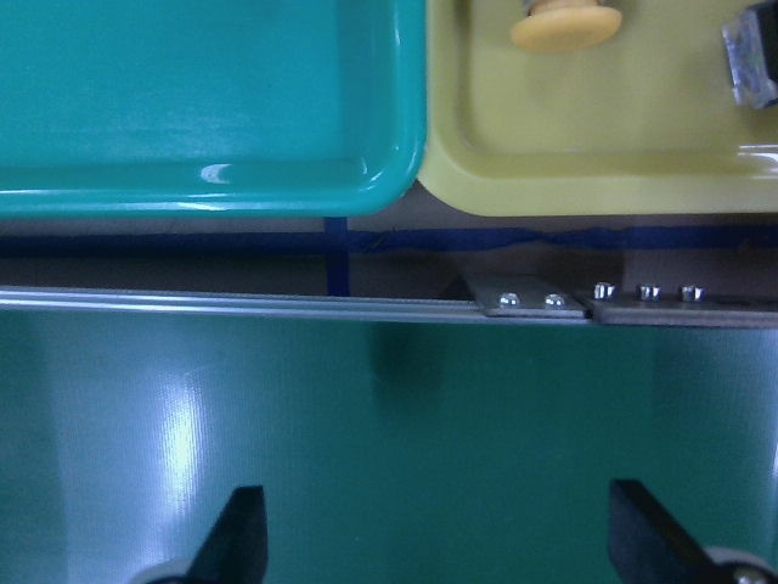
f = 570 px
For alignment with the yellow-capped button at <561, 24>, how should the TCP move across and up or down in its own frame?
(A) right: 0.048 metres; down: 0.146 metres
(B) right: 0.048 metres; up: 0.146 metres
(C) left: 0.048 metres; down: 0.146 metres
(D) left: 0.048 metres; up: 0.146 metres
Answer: B
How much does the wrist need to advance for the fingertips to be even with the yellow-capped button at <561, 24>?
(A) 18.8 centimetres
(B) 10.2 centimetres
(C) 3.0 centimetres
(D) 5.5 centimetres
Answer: D
